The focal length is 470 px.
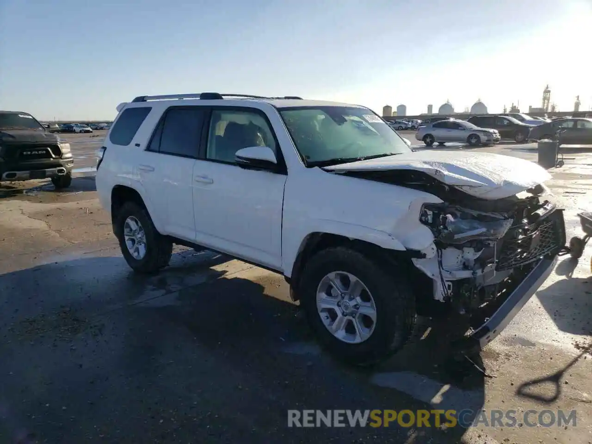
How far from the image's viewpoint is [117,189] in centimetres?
579

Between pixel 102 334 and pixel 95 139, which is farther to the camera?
pixel 95 139

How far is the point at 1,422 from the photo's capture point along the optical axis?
2.97m

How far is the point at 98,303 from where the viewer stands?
4855 mm

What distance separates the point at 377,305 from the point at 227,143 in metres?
2.20

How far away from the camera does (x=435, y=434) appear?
2850 millimetres

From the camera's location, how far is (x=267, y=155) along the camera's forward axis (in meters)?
3.77

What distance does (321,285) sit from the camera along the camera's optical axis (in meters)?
3.64

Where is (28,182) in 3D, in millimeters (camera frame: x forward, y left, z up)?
(13906, 7953, 1162)

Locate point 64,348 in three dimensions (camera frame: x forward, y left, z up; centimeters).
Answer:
(391, 194, -106)

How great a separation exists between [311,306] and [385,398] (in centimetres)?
89

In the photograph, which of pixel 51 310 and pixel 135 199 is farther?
pixel 135 199

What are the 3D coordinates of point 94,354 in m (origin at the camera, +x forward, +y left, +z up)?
(3.81, 1.64, -1.08)

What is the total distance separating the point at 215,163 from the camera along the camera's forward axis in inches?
177

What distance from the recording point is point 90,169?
17.0 meters

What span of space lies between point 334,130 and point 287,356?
208cm

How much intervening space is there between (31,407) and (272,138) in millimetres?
2695

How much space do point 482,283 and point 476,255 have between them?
218mm

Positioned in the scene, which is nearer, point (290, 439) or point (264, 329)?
point (290, 439)

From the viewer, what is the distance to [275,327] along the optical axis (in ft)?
14.1

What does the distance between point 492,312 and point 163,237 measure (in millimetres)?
3619

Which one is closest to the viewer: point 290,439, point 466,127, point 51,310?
point 290,439

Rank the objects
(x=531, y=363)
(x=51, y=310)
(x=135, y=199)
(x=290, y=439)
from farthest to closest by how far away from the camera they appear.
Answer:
(x=135, y=199), (x=51, y=310), (x=531, y=363), (x=290, y=439)
